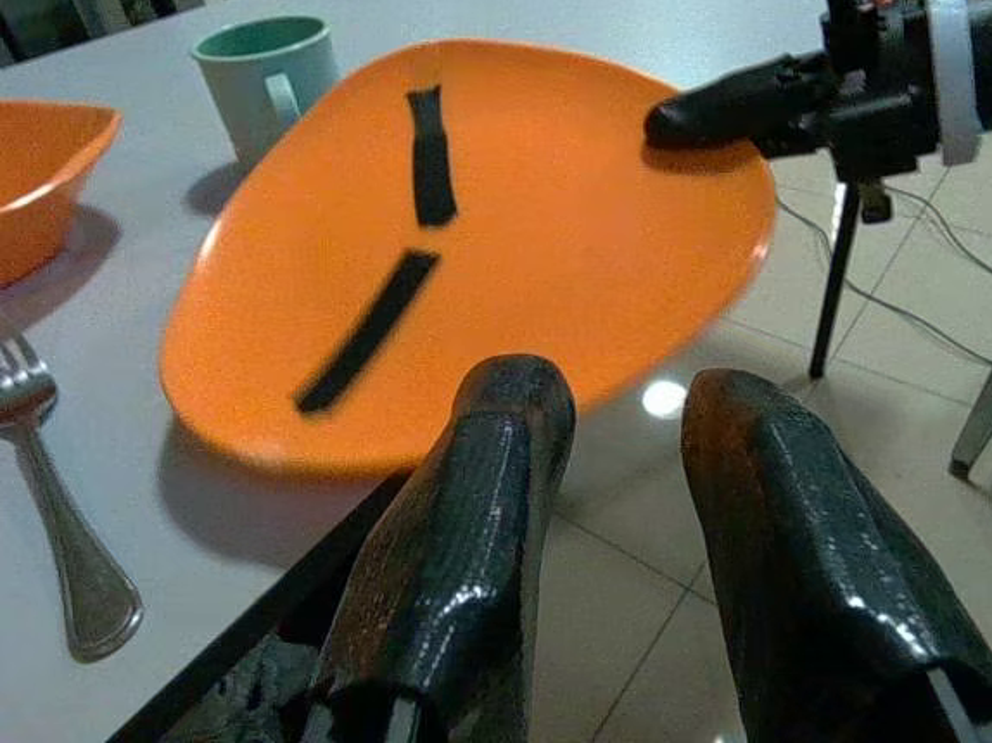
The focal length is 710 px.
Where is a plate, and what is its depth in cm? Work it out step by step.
Position in the image: (593, 249)
Edge pixels: (165, 336), (751, 146)
Size in pixels = √((751 - 165)² + (336 - 146)²) = 616 px
Actual size ≈ 22.4 cm
Distance = focal length · actual size / size in pixels = 710 · 22.4 / 616 = 25.8 cm
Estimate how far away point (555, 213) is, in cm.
28.5
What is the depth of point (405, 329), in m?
0.259
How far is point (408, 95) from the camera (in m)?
0.327
